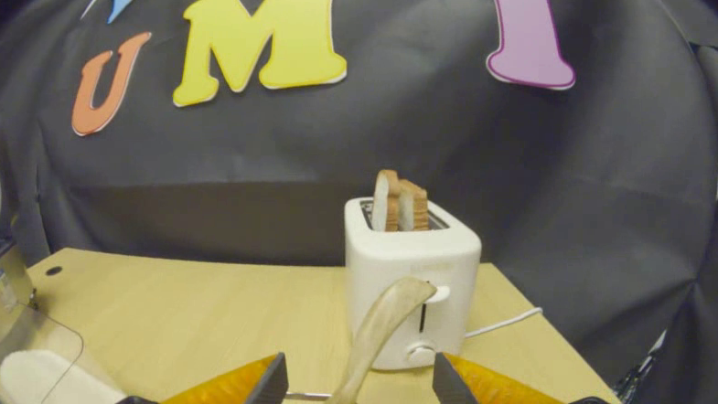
Find the real distance, not the image one, between the surface at <448, 114> and the white toaster near <391, 263>.
[1] 21.1cm [2] 41.8cm [3] 15.0cm [4] 29.7cm
[4] 29.7cm
Give the depth of the surface at <229, 304> relative to the camera.
[1] 23.6cm [2] 7.8cm [3] 13.6cm [4] 41.1cm
[4] 41.1cm
From the viewpoint of this shot, is the white toaster near <391, 263> under 13cm away?
[1] Yes [2] No
[2] No
Report the depth value at the surface at <397, 60>.
[1] 41.4cm [2] 23.2cm
[1] 41.4cm
Pick the farther one: the surface at <448, 114> or the surface at <426, 270>.
[1] the surface at <448, 114> [2] the surface at <426, 270>
[1] the surface at <448, 114>
Who's closer to the camera, the surface at <323, 265> or the surface at <238, 131>?
[1] the surface at <323, 265> [2] the surface at <238, 131>
[2] the surface at <238, 131>
Depth reading at the surface at <460, 49>?
[1] 38.6cm [2] 65.7cm [3] 22.7cm [4] 13.4cm
[1] 38.6cm
distance from the surface at <460, 49> to the surface at <426, 270>?
[1] 37.2cm [2] 122.9cm [3] 20.4cm [4] 67.6cm
[1] 37.2cm
